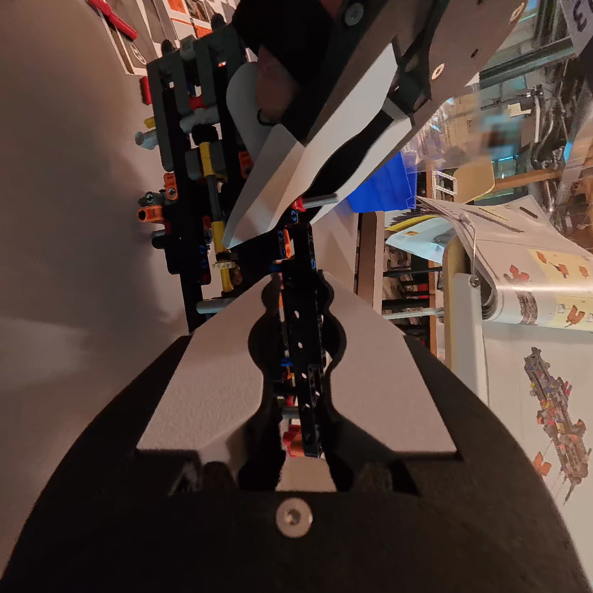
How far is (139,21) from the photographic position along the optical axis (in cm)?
20.2

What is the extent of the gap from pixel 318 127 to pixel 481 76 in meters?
1.09

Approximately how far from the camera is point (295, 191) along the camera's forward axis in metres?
0.13

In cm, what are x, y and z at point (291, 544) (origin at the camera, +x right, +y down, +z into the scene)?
(-0.1, 3.7, 4.5)

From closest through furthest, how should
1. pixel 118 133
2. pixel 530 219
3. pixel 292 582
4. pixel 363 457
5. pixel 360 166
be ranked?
pixel 292 582
pixel 363 457
pixel 360 166
pixel 118 133
pixel 530 219

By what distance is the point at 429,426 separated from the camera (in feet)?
0.22

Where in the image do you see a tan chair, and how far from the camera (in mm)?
[474,180], 1951 mm

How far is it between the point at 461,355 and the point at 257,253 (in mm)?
253

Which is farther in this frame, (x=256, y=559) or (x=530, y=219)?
(x=530, y=219)

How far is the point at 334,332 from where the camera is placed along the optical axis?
101mm

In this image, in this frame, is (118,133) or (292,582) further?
(118,133)

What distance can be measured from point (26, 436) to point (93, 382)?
0.03 metres

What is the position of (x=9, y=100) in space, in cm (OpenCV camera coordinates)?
(-13.0, -8.9, 14.2)

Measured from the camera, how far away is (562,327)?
0.33m

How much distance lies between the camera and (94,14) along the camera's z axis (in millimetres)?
179

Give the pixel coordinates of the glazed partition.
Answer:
(518, 53)

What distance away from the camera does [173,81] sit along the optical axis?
158 mm

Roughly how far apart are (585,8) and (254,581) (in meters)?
0.18

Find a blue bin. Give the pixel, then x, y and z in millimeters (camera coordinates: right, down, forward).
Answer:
[387, 184], at (138, -170, 473)

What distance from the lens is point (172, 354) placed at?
0.282 ft
